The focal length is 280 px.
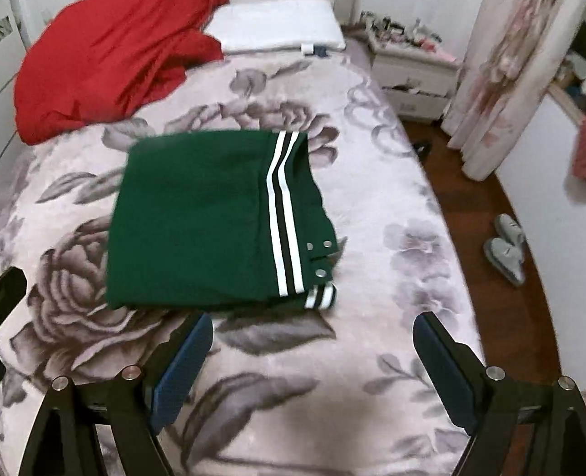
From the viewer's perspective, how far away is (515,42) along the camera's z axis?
65.9 cm

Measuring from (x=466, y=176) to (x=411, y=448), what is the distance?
1.458 m

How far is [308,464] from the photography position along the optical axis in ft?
1.211

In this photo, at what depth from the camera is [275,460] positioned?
37.3 cm

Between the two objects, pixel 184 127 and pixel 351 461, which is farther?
pixel 184 127

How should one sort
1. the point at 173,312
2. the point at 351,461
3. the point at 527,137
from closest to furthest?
the point at 351,461, the point at 173,312, the point at 527,137

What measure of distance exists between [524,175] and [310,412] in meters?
1.496

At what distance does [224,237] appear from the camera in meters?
0.468

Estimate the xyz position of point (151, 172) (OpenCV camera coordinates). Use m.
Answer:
(-0.291, -0.132, 0.506)

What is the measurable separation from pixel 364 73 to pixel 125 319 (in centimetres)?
118.4

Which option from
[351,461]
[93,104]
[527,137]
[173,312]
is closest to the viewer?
[351,461]

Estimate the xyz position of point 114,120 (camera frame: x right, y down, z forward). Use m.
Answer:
(-0.641, -0.410, 0.773)

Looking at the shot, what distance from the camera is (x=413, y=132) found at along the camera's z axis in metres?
1.474

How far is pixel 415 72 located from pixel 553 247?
1169 millimetres

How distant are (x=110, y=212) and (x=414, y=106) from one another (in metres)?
1.613

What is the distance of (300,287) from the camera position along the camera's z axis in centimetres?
41.2

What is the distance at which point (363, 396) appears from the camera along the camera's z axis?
0.439 metres

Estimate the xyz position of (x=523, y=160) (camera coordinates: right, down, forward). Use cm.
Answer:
(120.4, -41.8, 105.3)

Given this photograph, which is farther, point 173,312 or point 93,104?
point 93,104

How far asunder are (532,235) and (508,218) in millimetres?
169

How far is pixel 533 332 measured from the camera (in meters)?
0.918

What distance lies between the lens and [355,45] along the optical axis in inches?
44.30

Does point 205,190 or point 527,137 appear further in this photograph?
point 527,137
